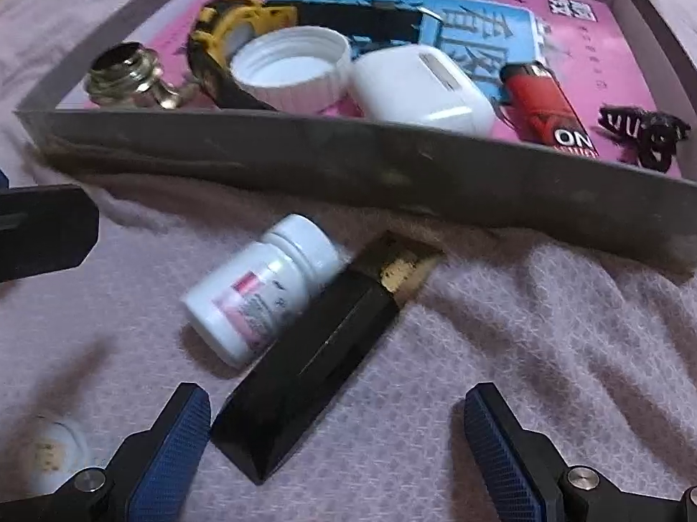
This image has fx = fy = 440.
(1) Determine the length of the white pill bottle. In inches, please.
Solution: 1.9 inches.
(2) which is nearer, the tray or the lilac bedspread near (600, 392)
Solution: The lilac bedspread.
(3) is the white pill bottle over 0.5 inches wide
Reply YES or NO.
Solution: YES.
